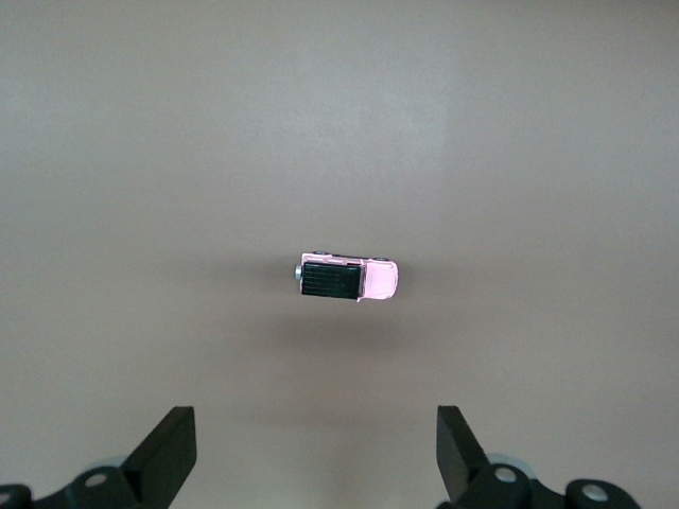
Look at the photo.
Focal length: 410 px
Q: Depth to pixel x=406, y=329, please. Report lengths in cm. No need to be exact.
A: The camera is 57 centimetres from pixel x=406, y=329.
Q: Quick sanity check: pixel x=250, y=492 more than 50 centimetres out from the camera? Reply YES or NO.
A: YES
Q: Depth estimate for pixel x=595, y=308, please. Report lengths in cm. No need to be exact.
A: 56 centimetres.
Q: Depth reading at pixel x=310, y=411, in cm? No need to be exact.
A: Around 60 centimetres.
